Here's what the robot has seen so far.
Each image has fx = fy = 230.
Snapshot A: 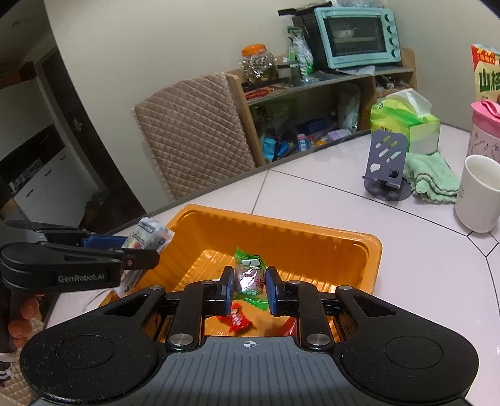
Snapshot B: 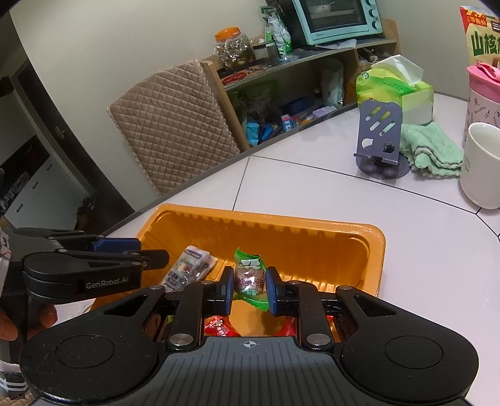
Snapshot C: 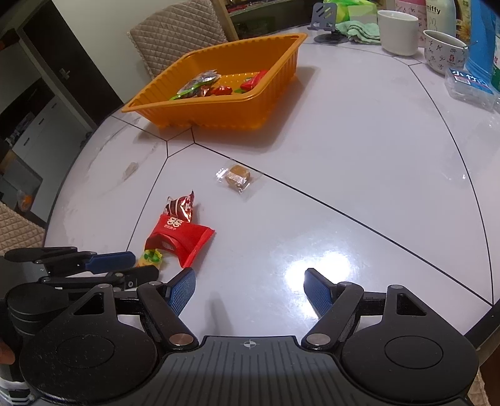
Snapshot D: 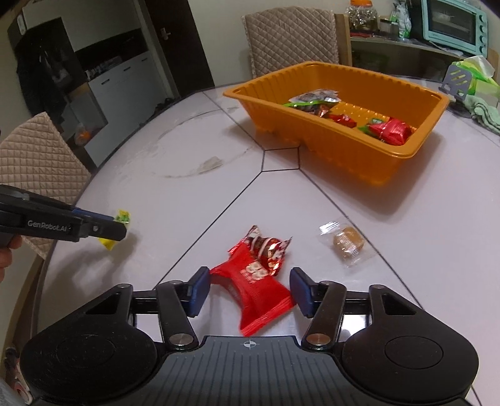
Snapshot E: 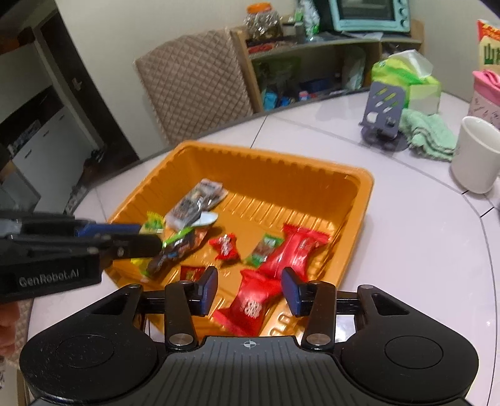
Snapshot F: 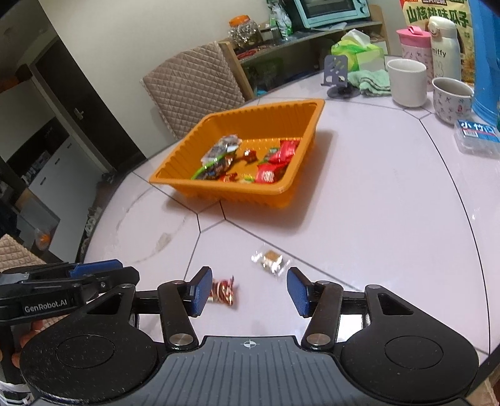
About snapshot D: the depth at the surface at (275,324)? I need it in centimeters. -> 15.8cm.
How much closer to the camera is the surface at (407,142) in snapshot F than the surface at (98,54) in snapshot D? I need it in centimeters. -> 130.5cm.
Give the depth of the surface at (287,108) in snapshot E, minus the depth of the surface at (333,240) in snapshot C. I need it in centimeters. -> 27.5cm.
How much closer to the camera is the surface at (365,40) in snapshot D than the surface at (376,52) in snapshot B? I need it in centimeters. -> 13.7cm.
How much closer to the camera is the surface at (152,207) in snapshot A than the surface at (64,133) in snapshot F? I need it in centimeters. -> 75.9cm.
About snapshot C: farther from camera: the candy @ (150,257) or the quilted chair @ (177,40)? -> The quilted chair.
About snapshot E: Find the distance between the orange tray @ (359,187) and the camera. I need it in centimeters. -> 20.0cm.
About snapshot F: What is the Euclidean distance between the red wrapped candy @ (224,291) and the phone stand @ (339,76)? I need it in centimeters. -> 47.9cm.
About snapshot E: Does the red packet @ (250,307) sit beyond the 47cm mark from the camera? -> No.
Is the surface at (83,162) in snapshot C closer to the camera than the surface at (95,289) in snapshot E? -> No.
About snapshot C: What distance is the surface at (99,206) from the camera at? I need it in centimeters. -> 31.8cm.
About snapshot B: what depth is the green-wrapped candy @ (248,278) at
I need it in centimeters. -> 13.3cm.
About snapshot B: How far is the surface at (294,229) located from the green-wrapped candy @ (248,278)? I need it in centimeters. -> 8.0cm.
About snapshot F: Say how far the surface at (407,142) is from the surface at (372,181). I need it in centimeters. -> 11.3cm.
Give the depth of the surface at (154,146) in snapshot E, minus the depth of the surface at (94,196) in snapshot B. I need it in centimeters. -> -124.5cm.
